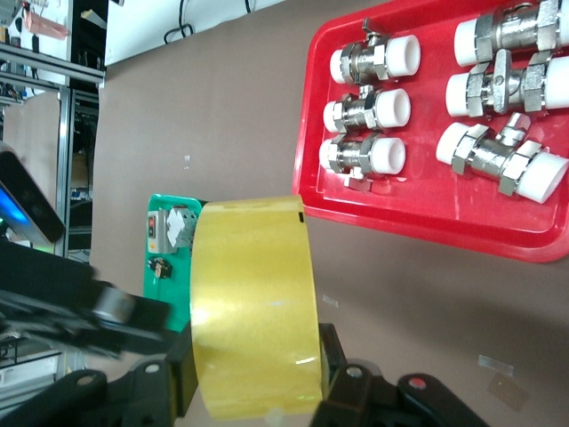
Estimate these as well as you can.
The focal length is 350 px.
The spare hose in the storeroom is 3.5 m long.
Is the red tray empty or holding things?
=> The red tray is holding several metal fittings with white ends.
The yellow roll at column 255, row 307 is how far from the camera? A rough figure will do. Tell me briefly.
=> Its depth is about 13 cm.
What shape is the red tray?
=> Rectangular with rounded corners
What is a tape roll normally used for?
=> It is normally used for sticking, sealing or marking things.
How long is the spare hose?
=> 3.5 m
